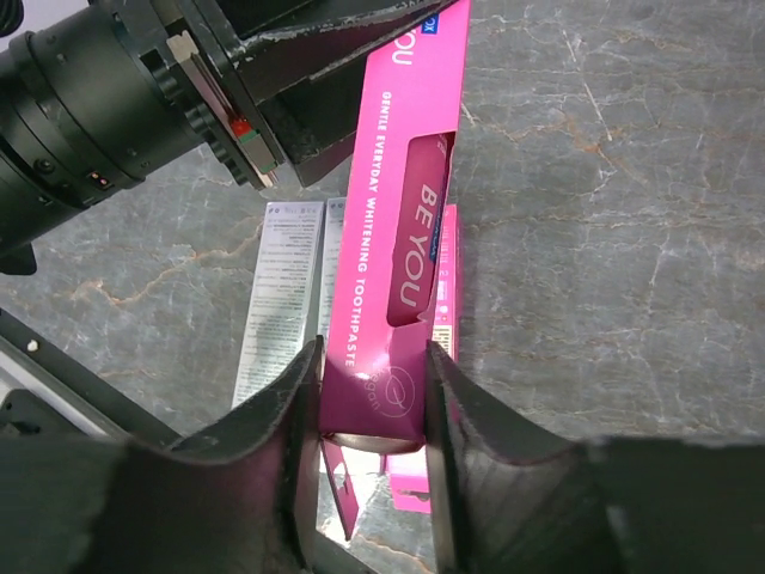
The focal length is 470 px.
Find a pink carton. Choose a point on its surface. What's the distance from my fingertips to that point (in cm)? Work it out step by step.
Where the fingertips would meet: at (374, 353), depth ~ 14.9 cm
Pink carton: at (373, 394), depth ~ 12.5 cm
Ahead = object depth - fingertip depth = 12.5 - 14.9 = -2.4 cm
Right of the fingertips ~ 0.0 cm
Down from the fingertips ~ 0.7 cm
Straight-line distance = sqrt(ahead**2 + right**2 + down**2) = sqrt((-2.4)**2 + 0.0**2 + 0.7**2) = 2.5 cm
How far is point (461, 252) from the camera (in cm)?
30.1
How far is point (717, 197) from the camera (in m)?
0.271
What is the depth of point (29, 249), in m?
0.199
